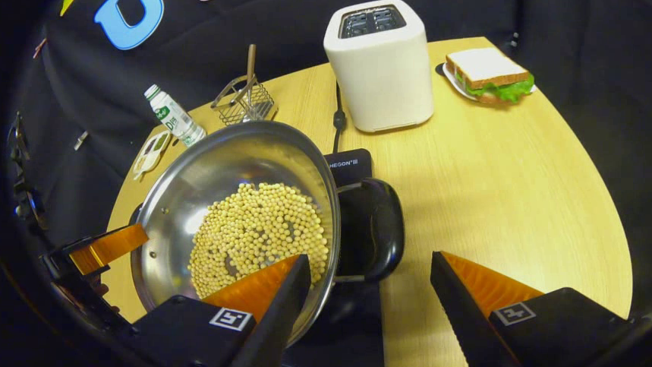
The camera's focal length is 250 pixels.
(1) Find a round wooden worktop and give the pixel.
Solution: 502,178
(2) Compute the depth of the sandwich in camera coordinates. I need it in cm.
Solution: 26.5 cm.
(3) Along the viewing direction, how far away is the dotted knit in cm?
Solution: Not found.
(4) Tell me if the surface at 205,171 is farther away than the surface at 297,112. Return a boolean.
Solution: False
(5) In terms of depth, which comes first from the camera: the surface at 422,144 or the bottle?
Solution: The surface at 422,144.
